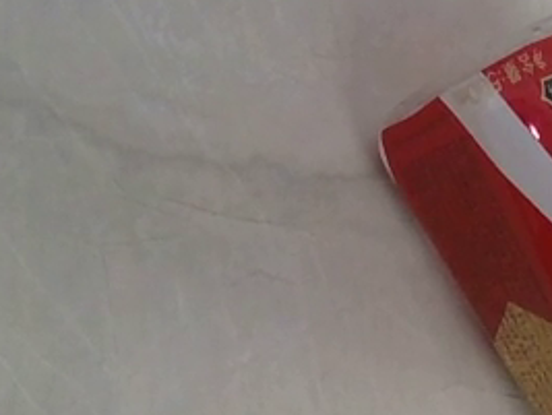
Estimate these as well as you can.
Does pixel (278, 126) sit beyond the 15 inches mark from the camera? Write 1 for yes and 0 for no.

0

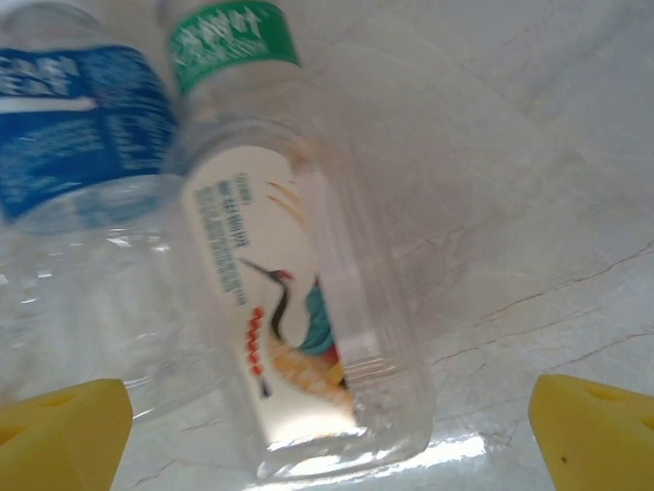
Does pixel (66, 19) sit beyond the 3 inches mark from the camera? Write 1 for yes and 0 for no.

1

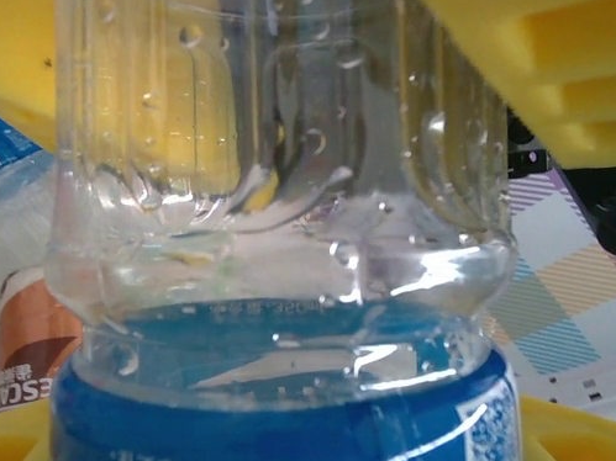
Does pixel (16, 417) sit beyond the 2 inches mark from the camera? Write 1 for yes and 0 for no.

1

